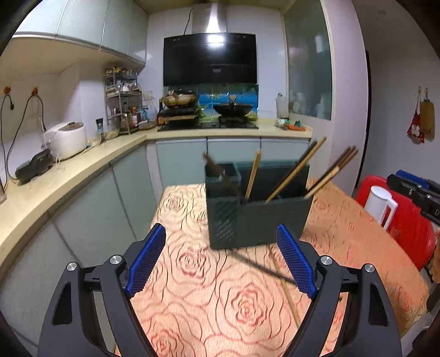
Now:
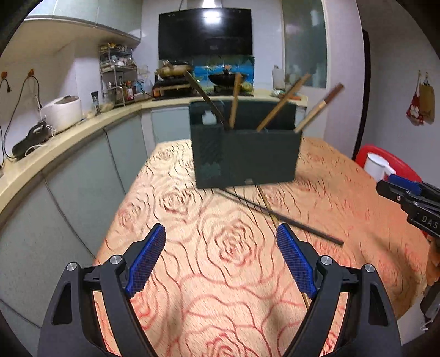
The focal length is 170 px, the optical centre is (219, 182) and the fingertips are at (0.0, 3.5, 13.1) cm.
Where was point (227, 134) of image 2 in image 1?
[243, 206]
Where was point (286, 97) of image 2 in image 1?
[301, 163]
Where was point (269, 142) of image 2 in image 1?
[281, 210]
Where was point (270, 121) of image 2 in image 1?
[284, 188]
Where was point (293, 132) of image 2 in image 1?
[305, 198]
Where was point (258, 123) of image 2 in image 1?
[272, 191]
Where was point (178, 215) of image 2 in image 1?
[195, 279]
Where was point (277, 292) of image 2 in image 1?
[284, 344]
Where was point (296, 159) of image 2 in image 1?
[305, 220]
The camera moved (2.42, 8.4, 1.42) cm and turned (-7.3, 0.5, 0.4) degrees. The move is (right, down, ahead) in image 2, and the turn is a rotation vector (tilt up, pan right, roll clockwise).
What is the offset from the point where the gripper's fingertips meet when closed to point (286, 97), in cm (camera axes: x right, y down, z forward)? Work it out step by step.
Same point in image 1: (301, 163)
Lens distortion: too large to triangulate
Estimated depth ≈ 26.4 cm
Right of the camera ≈ 12.3 cm
Down from the camera ≈ -15.5 cm
Offset = (right, down, depth) - fingertips = (12.3, -15.5, 26.4) - (0.0, 3.5, 13.1) = (12.3, -19.0, 13.3) cm
Between the fingers? no
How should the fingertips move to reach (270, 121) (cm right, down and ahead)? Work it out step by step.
Same point in image 1: (284, 188)
Lens distortion: too large to triangulate
Estimated depth ≈ 31.0 cm
Right of the camera ≈ 10.1 cm
Down from the camera ≈ -12.0 cm
Offset = (right, down, depth) - fingertips = (10.1, -12.0, 31.0) - (0.0, 3.5, 13.1) = (10.1, -15.5, 17.9) cm
Between the fingers? no
